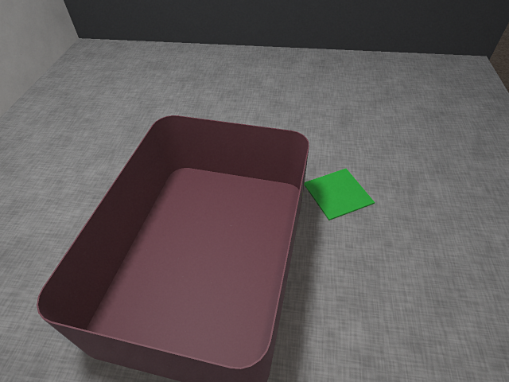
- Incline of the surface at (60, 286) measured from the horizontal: 90°
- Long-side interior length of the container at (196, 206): 36 cm
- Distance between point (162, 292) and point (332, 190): 34 cm
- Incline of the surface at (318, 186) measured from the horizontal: 0°
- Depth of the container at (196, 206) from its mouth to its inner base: 13 cm
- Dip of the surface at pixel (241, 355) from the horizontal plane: 0°
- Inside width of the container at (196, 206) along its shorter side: 26 cm
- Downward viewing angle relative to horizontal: 49°
